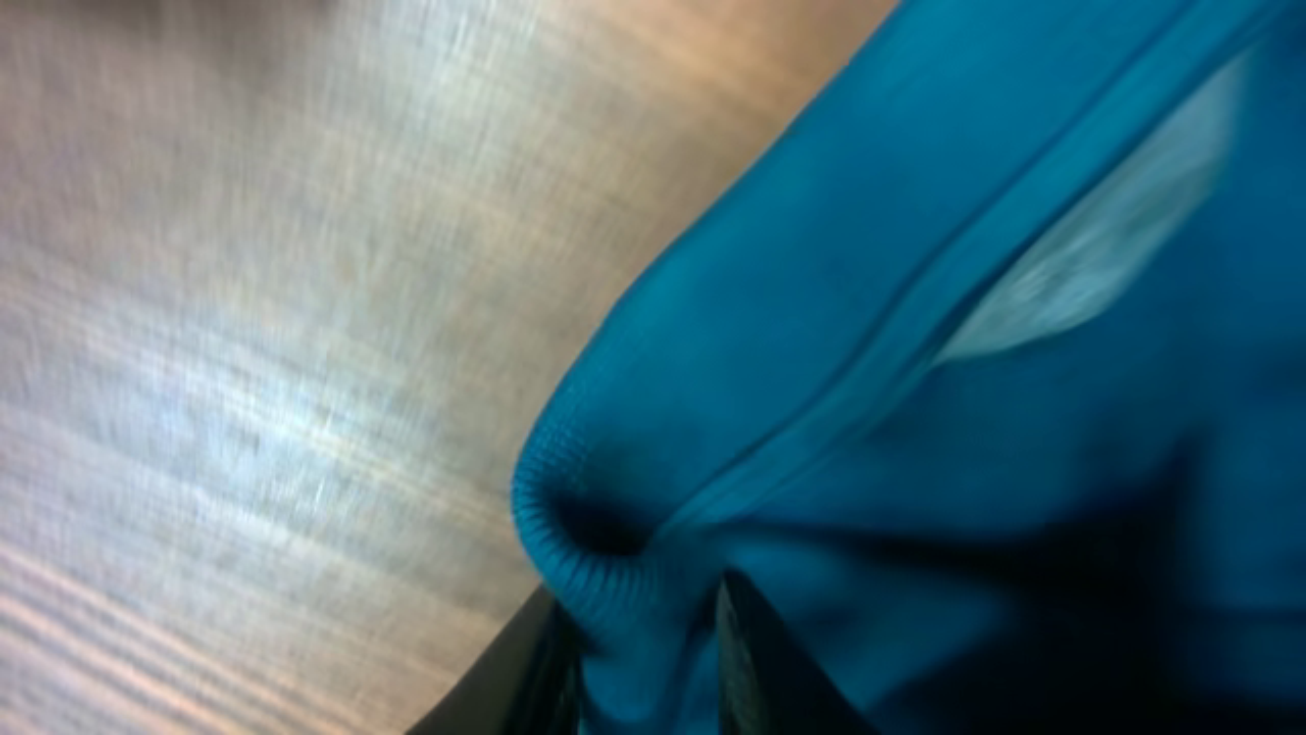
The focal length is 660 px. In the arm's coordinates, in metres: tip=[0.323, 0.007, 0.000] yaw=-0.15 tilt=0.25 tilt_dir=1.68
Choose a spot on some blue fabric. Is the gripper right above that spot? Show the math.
Blue fabric: at (760, 442)
Where the gripper would land: (648, 602)
Gap right in the image ≈ 0.016 m
Gap up in the image ≈ 0.023 m
Image right, in the arm's axes = (cos(yaw), sin(yaw)) = (cos(-0.15), sin(-0.15)) = (0.989, -0.149)
Image up, in the arm's axes = (-sin(yaw), cos(yaw)) = (0.149, 0.989)
Move = gap right * image right + gap up * image up = 0.016 * (0.989, -0.149) + 0.023 * (0.149, 0.989) = (0.019, 0.020) m
New position = tip + move = (0.323, 0.007) + (0.019, 0.020) = (0.342, 0.027) m
Distance to move = sqrt(0.019^2 + 0.020^2) = 0.028 m
Lined up (within 0.02 m)? 0.028 >= 0.02, so no
